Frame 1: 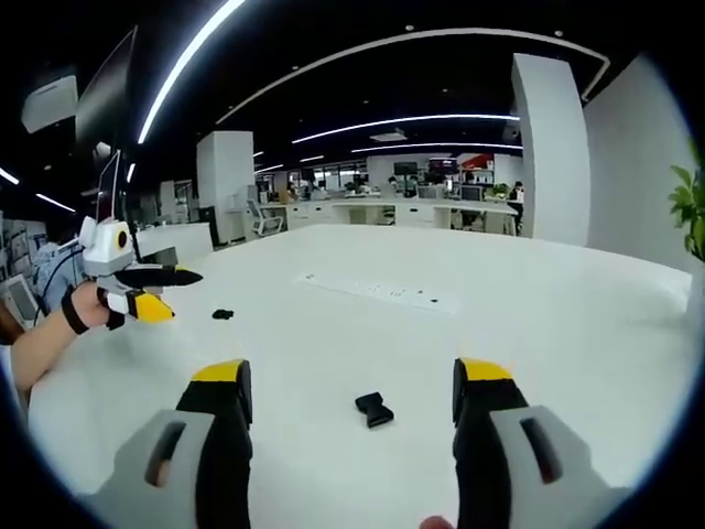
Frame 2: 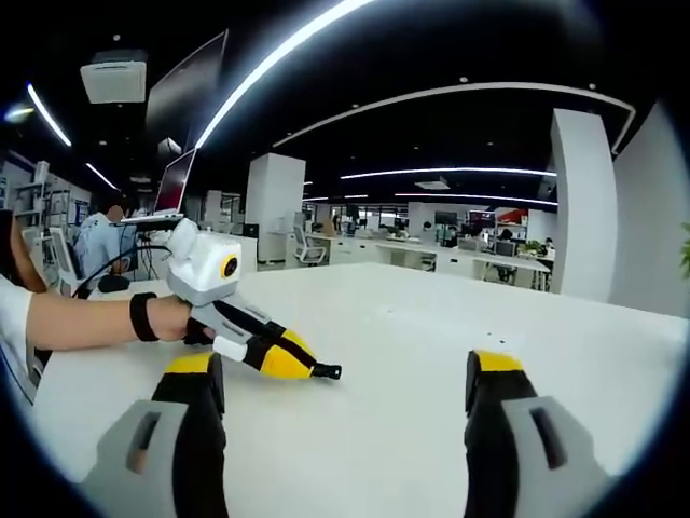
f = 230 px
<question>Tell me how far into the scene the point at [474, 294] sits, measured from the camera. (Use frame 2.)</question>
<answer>0.61 m</answer>
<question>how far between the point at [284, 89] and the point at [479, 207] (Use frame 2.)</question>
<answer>4.32 m</answer>
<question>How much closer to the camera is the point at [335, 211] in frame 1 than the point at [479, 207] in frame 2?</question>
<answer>1.58 m</answer>
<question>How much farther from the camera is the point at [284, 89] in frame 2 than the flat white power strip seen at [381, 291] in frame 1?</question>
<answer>1.86 m</answer>
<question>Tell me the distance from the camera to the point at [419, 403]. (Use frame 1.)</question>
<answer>0.16 m</answer>
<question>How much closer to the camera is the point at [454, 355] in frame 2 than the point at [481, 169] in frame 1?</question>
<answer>3.91 m</answer>
